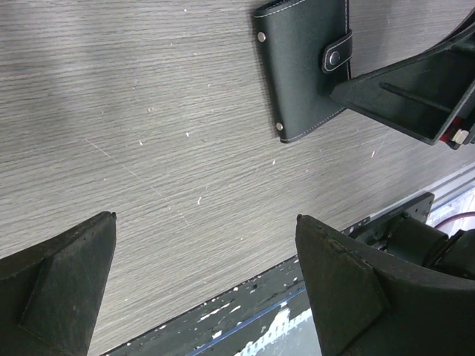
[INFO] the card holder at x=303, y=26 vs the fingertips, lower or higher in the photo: higher
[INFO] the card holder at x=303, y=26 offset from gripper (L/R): right: 6.8 cm
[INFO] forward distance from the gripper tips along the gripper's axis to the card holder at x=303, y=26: 14.5 cm
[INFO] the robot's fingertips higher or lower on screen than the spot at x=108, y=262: higher
